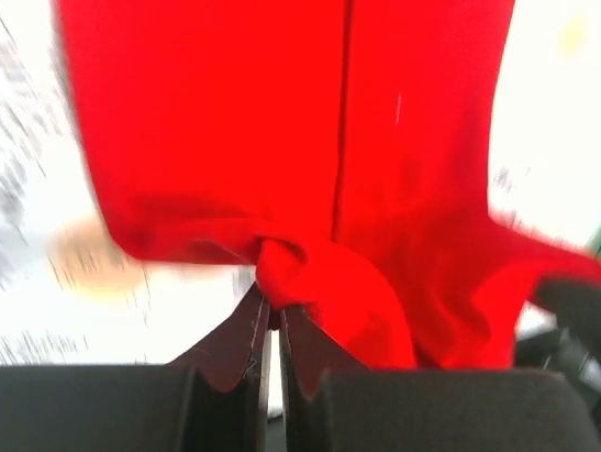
depth check: point x=252, y=339 beyond point x=136, y=305? Write 1 for yes and 0 for no. Answer: 0
Which is farther out, point x=143, y=309 or point x=596, y=379? Answer: Point x=596, y=379
Quick one: depth of point x=184, y=153? No need to be exact. Answer: 0.17 meters
Range to point x=537, y=127? No need to be exact. Answer: 0.29 meters
Distance, point x=184, y=153 to point x=578, y=168? No need to be exact. Answer: 0.30 meters
What's the camera depth reading for point x=578, y=168? No need to be exact. Answer: 0.33 meters
Give an estimate of the distance between point x=596, y=379 and point x=136, y=305. No need to be exact. Answer: 0.43 meters
